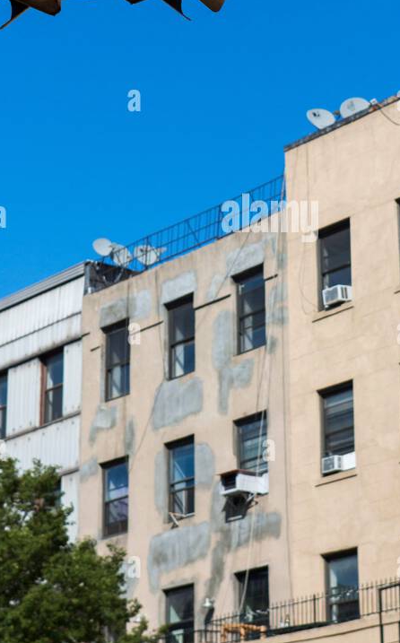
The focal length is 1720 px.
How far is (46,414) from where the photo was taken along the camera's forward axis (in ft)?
152

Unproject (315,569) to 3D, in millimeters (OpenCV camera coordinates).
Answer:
(2455, 5285, 36705)

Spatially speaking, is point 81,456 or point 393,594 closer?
point 393,594

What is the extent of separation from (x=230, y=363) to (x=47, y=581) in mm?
8525

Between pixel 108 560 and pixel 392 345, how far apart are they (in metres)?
7.51

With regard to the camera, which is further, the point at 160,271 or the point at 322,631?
the point at 160,271

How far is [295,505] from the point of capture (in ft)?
123

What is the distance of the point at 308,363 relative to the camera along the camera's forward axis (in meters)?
38.2

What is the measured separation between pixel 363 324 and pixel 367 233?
2.02 metres

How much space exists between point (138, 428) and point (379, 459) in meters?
8.68

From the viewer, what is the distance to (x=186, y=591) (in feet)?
132

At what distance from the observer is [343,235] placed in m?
38.4

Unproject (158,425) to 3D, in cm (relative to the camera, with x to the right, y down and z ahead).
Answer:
(-101, 253, 4210)

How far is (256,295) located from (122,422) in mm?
5347

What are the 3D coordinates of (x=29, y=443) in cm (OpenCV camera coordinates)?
(-458, 327, 4646)

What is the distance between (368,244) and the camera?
123 feet

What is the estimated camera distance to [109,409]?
144 feet

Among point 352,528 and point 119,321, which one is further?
point 119,321

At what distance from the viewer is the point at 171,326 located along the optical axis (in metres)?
42.8

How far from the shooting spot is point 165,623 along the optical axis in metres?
40.3

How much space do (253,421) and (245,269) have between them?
368 cm
